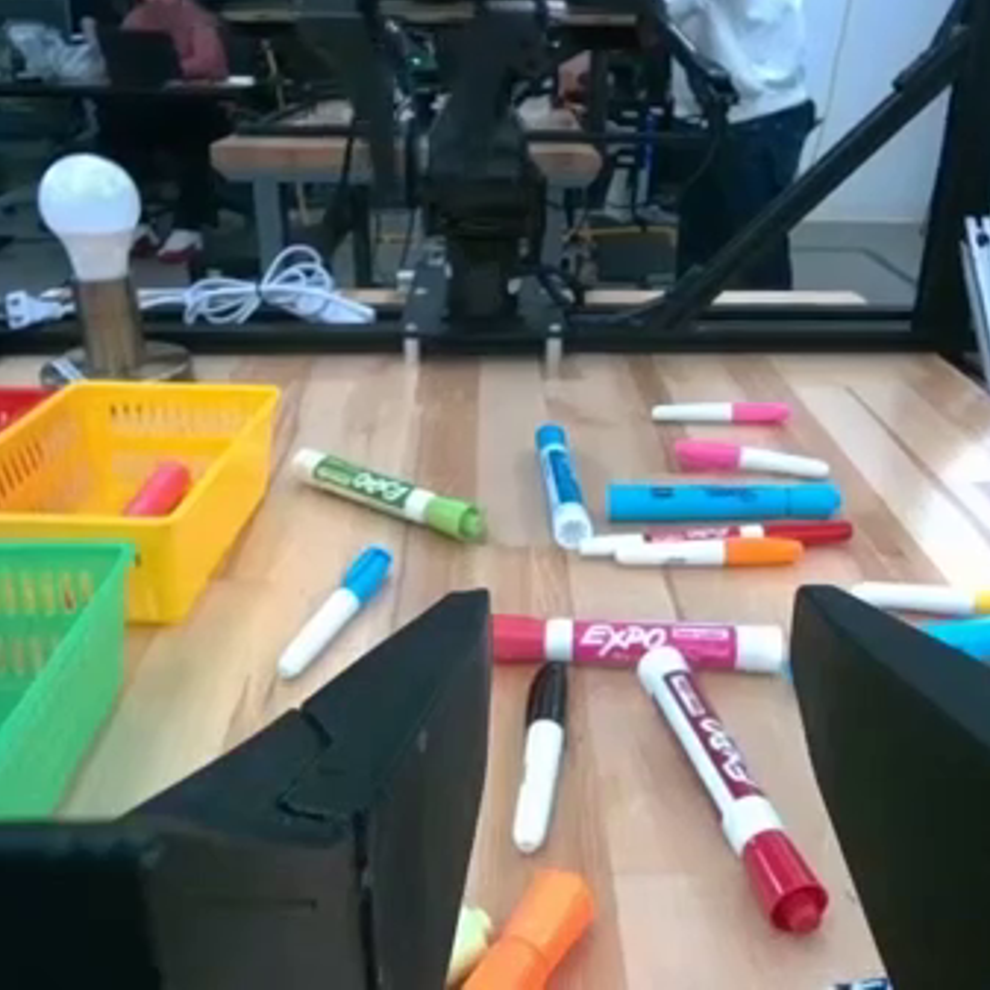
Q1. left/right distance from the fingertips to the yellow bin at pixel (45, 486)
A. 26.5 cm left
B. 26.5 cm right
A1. A

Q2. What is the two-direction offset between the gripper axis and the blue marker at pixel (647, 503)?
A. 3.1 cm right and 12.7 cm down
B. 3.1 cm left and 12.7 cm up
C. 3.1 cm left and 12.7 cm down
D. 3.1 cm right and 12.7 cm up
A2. A

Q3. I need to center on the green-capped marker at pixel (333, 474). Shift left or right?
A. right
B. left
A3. B

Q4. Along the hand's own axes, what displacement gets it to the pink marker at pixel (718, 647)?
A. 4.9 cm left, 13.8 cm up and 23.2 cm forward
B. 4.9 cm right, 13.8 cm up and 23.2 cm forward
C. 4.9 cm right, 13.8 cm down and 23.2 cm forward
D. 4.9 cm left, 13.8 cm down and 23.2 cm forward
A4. C

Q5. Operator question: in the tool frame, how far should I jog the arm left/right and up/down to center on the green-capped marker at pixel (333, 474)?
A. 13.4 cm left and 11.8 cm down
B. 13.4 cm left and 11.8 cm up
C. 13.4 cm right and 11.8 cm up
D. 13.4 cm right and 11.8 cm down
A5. A

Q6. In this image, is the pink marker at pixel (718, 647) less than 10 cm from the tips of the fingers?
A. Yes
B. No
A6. B

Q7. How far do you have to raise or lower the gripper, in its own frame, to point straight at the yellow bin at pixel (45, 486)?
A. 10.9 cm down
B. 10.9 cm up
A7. A

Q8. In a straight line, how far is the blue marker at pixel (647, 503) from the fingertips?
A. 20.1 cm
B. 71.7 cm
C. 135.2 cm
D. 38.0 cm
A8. D

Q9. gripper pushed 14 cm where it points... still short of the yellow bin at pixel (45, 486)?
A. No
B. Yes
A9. B

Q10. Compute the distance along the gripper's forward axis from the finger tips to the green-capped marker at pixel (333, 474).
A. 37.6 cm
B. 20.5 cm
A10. A

